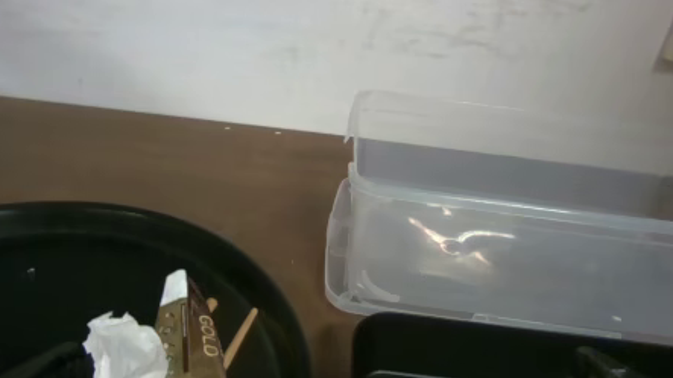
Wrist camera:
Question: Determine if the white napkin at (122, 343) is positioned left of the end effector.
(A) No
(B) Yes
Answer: B

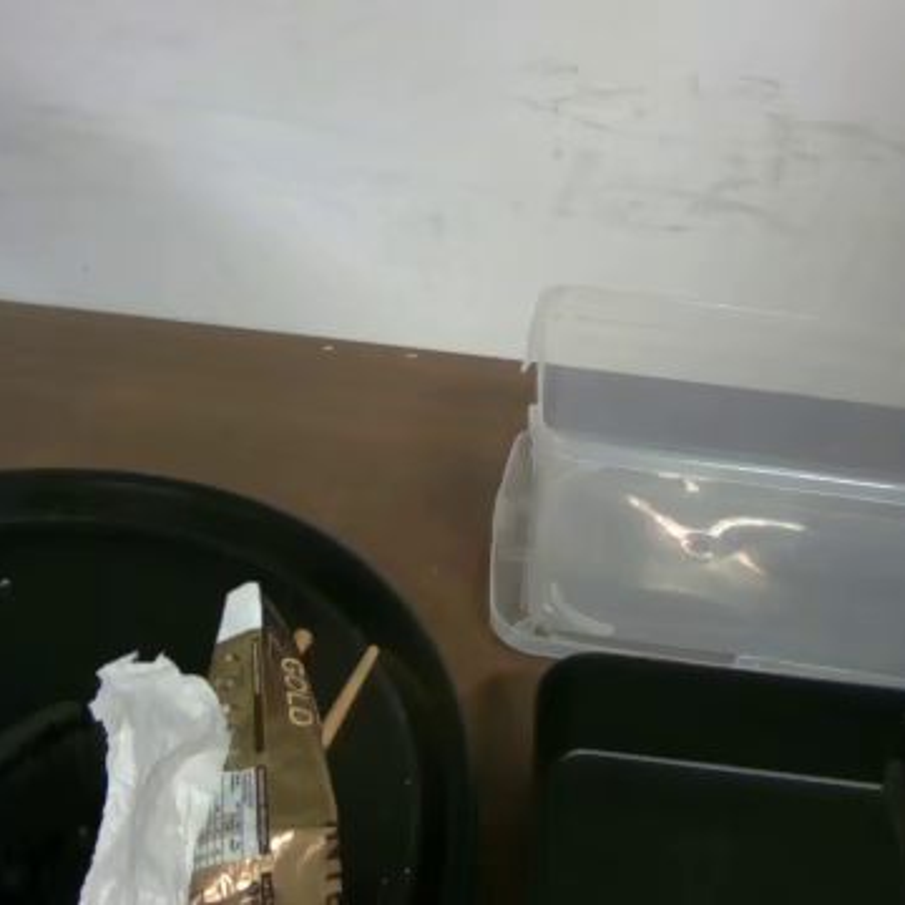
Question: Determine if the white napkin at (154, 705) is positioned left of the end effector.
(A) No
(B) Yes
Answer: B

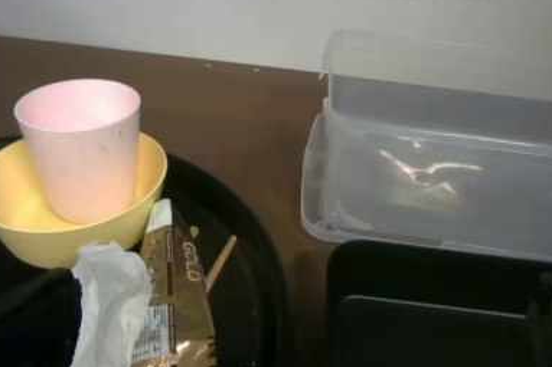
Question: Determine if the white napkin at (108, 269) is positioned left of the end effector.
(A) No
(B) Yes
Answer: B

